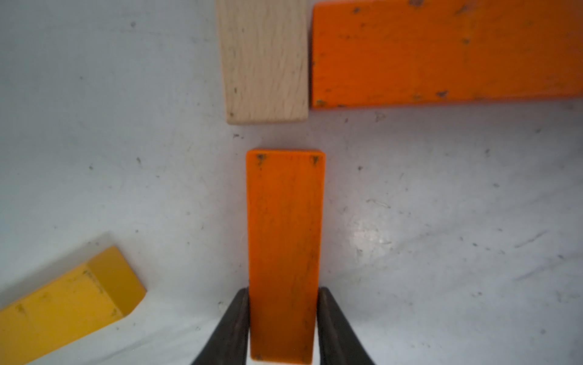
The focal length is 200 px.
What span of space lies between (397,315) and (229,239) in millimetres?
87

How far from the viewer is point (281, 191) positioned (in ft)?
0.243

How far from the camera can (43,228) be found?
0.323 feet

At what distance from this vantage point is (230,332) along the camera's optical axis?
0.068 metres

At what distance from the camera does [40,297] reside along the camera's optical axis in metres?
0.091

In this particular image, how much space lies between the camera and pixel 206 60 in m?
0.077

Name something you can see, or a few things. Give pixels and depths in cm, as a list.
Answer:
- small orange block (284, 237): 7.7 cm
- yellow block (63, 303): 9.0 cm

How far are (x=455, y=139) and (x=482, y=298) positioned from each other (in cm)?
6.9

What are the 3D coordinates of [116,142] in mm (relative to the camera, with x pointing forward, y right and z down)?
(87, -70, -15)

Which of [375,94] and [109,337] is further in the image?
[109,337]

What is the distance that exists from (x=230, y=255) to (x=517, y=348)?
5.49 inches

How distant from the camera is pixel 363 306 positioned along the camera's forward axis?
98mm

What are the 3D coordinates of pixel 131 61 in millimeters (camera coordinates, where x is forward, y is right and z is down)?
(79, -59, -43)

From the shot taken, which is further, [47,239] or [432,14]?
[47,239]

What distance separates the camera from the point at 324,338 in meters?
0.081

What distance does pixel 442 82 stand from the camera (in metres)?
0.064

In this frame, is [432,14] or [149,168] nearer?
[432,14]
